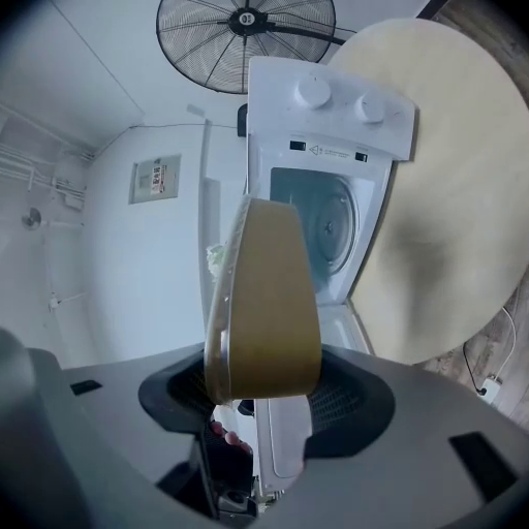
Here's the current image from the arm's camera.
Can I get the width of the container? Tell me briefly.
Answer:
About 57 millimetres across.
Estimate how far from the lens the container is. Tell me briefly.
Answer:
Around 79 millimetres.
